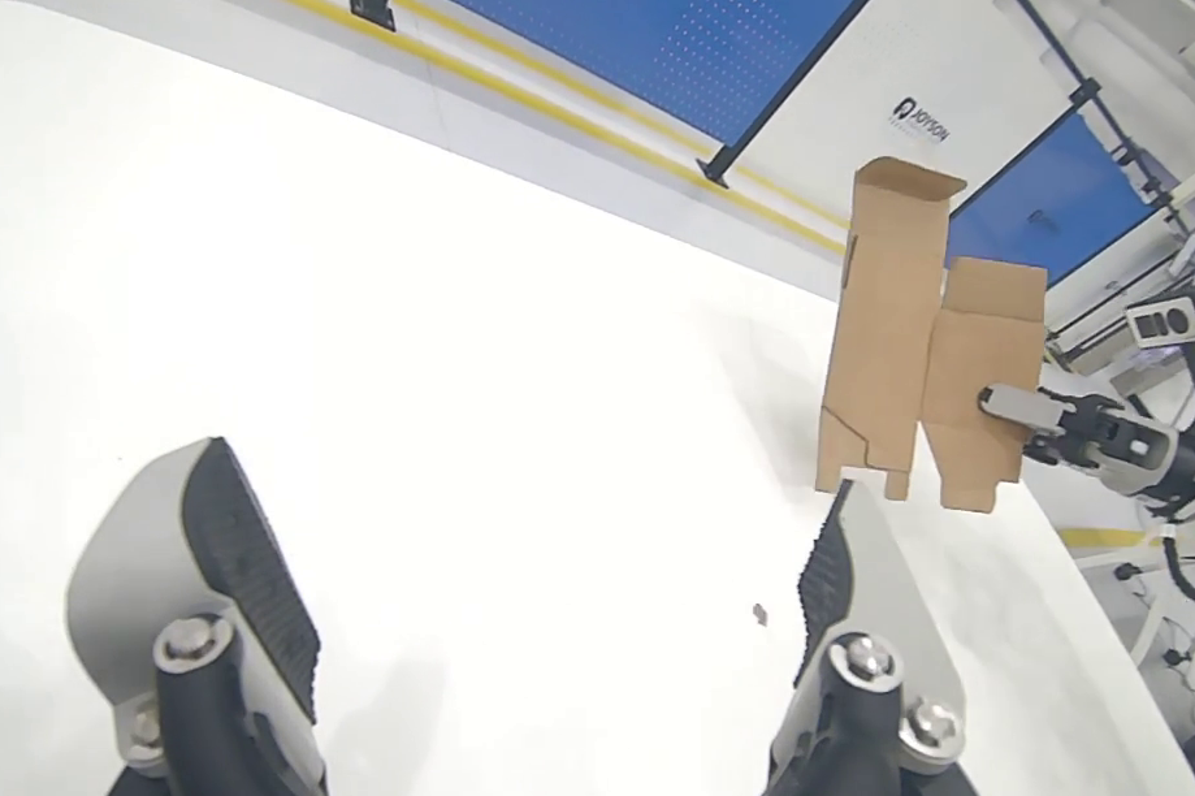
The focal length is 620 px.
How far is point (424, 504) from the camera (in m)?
0.269
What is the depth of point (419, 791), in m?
0.208
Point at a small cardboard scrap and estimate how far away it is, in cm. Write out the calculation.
Position in the image: (908, 359)
Edges: (837, 321), (1041, 351)
Size in pixels = sqrt((1041 - 837)^2 + (351 - 321)^2) = 206 px
Actual size ≈ 14.6 cm
Distance from the camera = focal length * actual size / size in pixels = 620 * 14.6 / 206 = 43.9 cm
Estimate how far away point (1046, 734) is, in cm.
44.5
